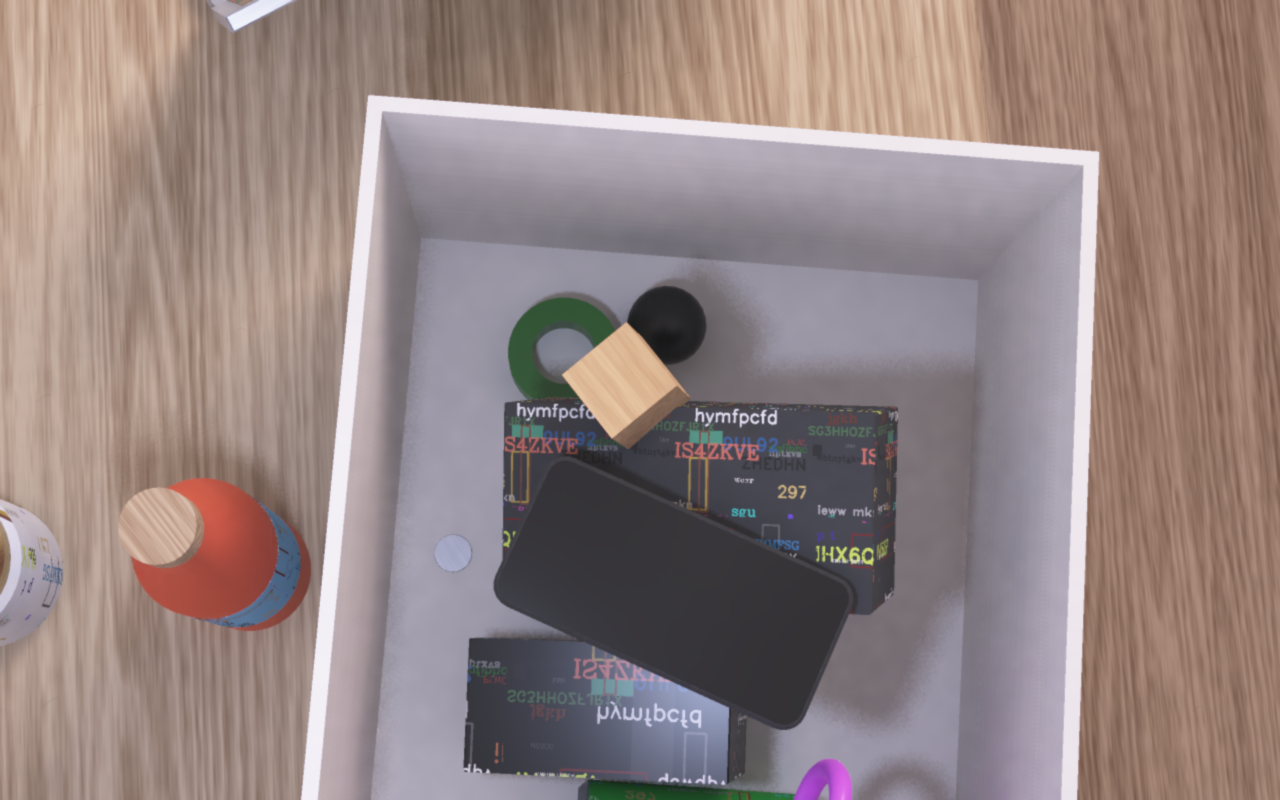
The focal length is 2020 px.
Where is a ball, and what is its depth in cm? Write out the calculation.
Location: (669, 323)
Opposite edges: (645, 292), (696, 350)
Size in pixels = sqrt((696 - 645)^2 + (350 - 292)^2) = 77 px
Real size ≈ 3.8 cm
Distance = focal length * real size / size in pixels = 2020 * 3.8 / 77 = 99.7 cm
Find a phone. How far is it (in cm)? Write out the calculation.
Location: (674, 592)
Opposite edges: (520, 522), (827, 662)
Size in pixels = sqrt((827 - 520)^2 + (662 - 522)^2) = 337 px
Real size ≈ 14.2 cm
Distance = focal length * real size / size in pixels = 2020 * 14.2 / 337 = 85.1 cm
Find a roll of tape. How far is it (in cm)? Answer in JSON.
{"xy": [543, 324], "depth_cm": 101.0}
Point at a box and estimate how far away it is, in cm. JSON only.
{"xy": [591, 717], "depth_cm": 91.7}
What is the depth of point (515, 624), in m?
1.00
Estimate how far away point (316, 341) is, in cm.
102.7
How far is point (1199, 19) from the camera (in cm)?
193.3
